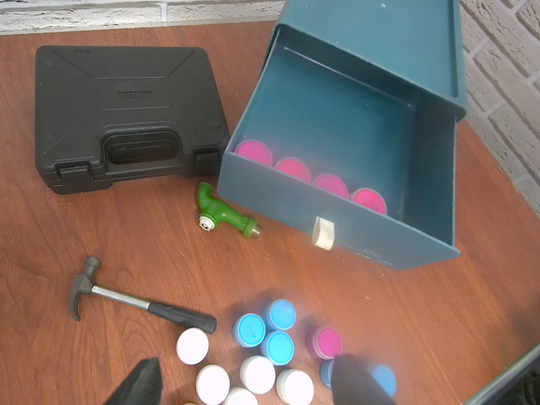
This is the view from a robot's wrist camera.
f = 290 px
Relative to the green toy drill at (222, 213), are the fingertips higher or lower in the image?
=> lower
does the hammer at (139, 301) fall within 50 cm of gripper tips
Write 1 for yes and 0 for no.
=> 1
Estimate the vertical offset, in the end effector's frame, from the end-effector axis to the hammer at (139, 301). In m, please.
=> 0.157 m down
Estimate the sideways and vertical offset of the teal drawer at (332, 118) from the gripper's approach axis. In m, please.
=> 0.093 m to the right; 0.024 m up
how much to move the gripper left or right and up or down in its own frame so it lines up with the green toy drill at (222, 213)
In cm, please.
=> 3.6 cm to the left; 9.8 cm down
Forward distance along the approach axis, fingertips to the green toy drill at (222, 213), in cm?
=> 27.6 cm
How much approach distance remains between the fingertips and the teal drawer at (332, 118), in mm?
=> 260 mm
